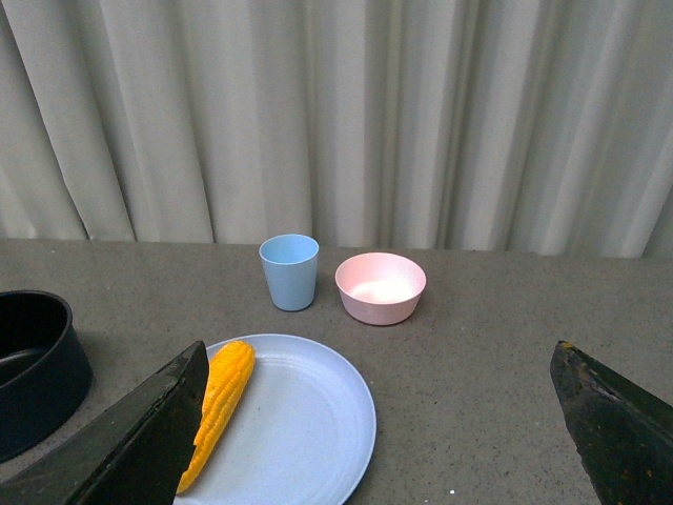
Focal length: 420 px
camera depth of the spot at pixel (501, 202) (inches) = 26.6
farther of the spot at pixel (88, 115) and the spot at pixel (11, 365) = spot at pixel (88, 115)
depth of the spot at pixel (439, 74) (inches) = 22.9
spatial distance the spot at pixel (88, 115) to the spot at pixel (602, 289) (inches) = 31.8
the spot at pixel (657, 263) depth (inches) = 26.3
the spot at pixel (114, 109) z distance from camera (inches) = 25.1
